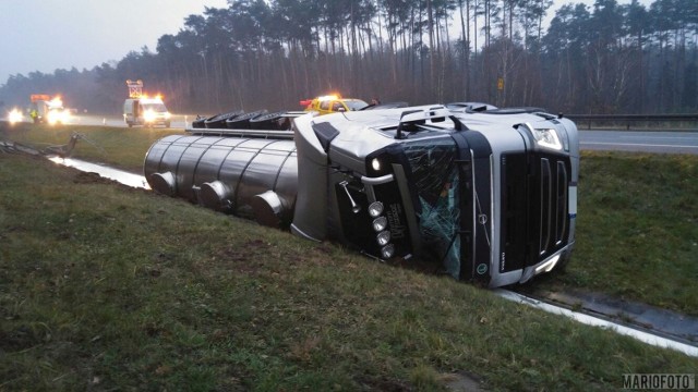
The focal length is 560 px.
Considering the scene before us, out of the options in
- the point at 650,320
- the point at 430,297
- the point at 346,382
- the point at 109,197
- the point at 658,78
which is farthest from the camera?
the point at 658,78

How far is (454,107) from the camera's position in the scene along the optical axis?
8.03 metres

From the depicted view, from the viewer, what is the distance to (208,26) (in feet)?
227

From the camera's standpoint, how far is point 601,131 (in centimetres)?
2116

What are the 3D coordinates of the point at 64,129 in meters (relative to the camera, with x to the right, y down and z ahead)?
(-18.00, -4.25, 35.19)

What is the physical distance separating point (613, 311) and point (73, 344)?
5568mm

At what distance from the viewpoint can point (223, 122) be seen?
1208 centimetres

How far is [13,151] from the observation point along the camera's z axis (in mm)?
17766

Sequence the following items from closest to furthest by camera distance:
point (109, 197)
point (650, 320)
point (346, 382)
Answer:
point (346, 382), point (650, 320), point (109, 197)

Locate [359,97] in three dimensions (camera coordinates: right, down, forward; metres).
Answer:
(0.95, -9.00, 50.66)

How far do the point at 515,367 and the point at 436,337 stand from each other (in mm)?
581

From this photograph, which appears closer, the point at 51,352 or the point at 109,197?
the point at 51,352

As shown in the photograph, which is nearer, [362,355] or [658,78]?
[362,355]

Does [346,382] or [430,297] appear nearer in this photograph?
[346,382]

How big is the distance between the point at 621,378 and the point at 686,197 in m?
7.32

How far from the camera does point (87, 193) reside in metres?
9.35

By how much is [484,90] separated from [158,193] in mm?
41232

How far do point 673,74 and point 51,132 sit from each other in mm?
49986

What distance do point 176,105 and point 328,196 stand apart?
76285 millimetres

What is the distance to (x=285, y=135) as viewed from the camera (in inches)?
390

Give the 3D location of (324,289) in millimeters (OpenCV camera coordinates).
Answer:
(-213, 808, 4809)

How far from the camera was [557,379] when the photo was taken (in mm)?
3449

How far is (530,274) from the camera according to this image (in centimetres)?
618
